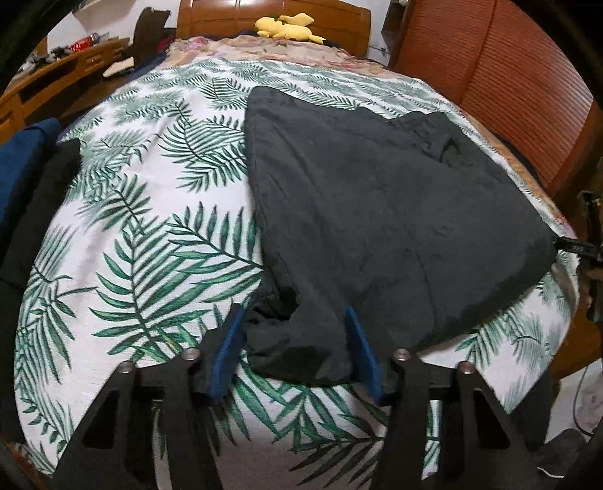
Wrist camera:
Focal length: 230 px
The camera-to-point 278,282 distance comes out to 118 mm.
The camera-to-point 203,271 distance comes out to 135 mm.
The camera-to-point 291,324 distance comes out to 104 mm.
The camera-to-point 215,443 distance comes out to 72 mm.
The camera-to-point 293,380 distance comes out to 97 mm.
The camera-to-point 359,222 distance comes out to 148 mm.
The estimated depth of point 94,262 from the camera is 118 mm.
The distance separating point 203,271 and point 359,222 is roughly 104 mm.
